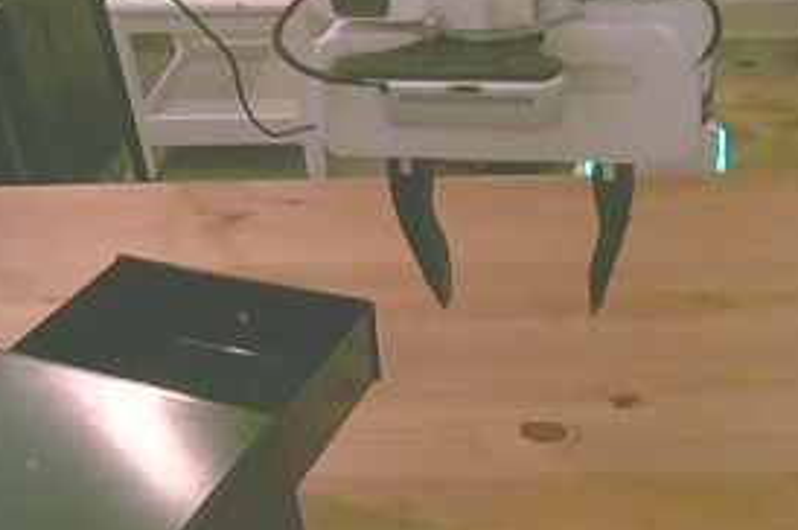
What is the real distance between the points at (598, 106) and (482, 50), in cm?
6.3
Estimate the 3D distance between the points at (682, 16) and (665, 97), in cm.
3.9
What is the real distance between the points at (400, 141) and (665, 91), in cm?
13.8
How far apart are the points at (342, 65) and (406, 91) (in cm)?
3.4
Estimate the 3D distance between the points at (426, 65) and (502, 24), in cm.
6.0
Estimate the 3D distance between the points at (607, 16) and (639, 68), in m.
0.029
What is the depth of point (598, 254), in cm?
60.4
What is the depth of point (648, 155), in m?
0.562
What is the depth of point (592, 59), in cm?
54.5
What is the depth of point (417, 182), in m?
0.606
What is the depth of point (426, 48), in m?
0.555
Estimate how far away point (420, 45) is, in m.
0.552
